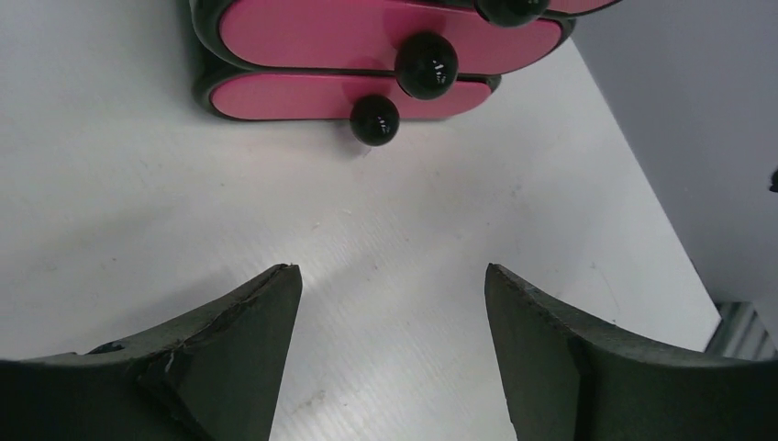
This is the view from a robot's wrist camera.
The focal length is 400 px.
Straight-line range from the fingertips to the black knob at [425, 63]: 9.8 cm.
